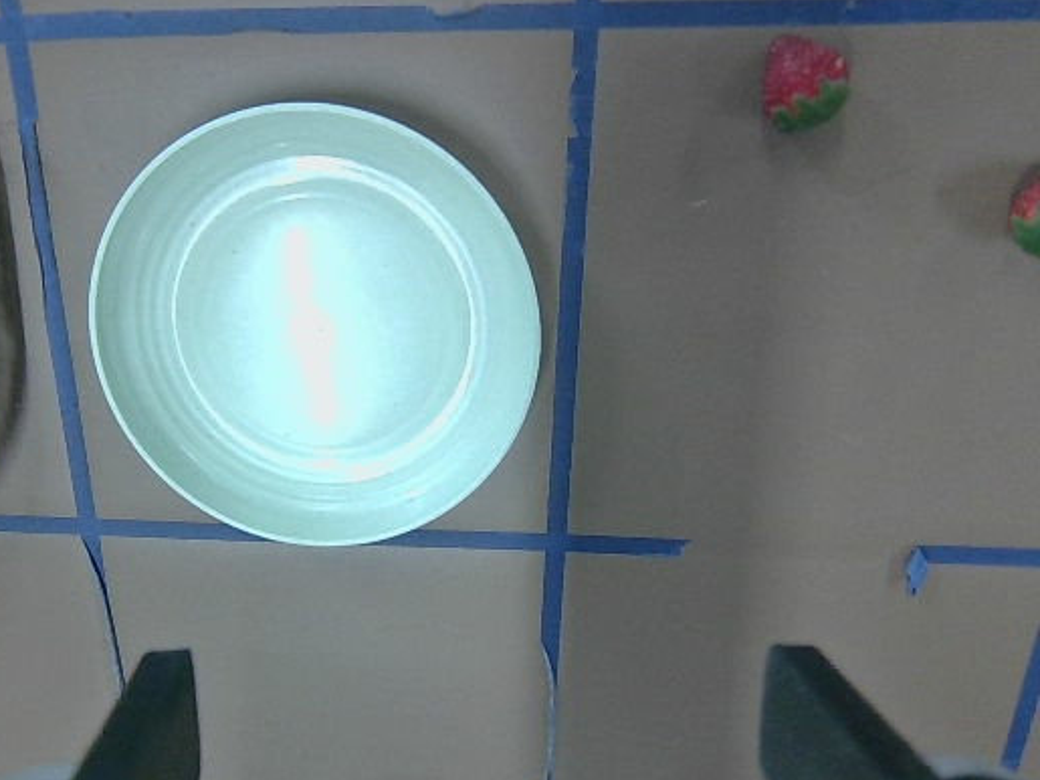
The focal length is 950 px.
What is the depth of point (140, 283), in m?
0.416
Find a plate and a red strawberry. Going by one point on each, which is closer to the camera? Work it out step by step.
Plate: at (316, 332), depth: about 42.4 cm
Red strawberry: at (804, 83), depth: about 34.9 cm
Comparison: 34.9 < 42.4
Answer: red strawberry
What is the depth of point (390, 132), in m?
0.372
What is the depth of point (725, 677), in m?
0.482
